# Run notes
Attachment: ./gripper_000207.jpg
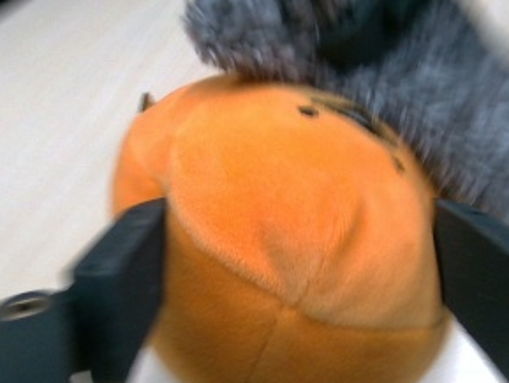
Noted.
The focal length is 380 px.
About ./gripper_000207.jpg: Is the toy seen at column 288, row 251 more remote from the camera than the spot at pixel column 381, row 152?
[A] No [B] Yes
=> A
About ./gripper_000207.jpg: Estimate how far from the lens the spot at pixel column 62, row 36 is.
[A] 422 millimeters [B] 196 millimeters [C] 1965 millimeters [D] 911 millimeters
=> A
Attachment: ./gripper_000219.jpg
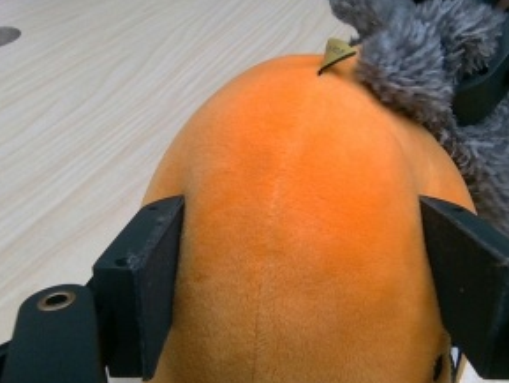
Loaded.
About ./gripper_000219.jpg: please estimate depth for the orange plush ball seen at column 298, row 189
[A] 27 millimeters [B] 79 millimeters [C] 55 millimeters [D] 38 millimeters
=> B
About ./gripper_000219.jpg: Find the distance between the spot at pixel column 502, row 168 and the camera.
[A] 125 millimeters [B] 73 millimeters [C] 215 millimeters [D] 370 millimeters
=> A
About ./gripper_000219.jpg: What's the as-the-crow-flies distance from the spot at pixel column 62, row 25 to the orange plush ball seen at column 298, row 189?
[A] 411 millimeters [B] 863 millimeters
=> A
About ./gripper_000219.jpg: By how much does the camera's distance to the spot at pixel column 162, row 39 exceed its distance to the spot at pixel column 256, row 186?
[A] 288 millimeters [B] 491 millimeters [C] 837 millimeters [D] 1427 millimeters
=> A
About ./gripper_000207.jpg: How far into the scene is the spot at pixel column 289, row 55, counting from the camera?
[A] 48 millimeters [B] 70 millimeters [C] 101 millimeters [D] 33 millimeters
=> C
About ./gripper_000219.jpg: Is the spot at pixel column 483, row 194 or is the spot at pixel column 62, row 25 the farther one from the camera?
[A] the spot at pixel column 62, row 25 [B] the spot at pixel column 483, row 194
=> A
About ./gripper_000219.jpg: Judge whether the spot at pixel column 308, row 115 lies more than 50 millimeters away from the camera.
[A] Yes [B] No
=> A
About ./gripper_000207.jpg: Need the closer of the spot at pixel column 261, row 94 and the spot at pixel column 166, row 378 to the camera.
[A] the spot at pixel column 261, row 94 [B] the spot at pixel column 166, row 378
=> A
